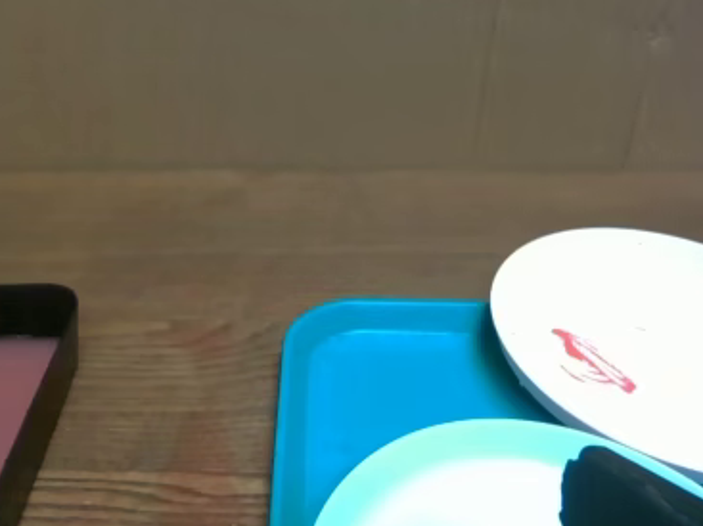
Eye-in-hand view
### how far away is the point at 261,92 from the camera in this shot
[millimeters] Roughly is fine. Number only.
577

### What is the depth value of the point at 92,482 (millimeters)? Roughly is fine. Number only.
281

### Please compare the point at 66,88 and the point at 435,272 and say which is nearer to the camera.
point at 435,272

### As seen in the photo, which lies farther from the camera: the point at 619,349 or the point at 535,220?
point at 535,220

### Give the depth of the point at 527,349 relative to the camera. [millimeters] Roughly is fine. Number only.
347

### Estimate the true distance between the point at 261,92 and the point at 619,349. [millimeters] Roughly is fine. Number only.
374

### What is the Euclidean distance between the point at 66,88 and the point at 92,482 (millimeters)? Roughly is fine. Number only.
417

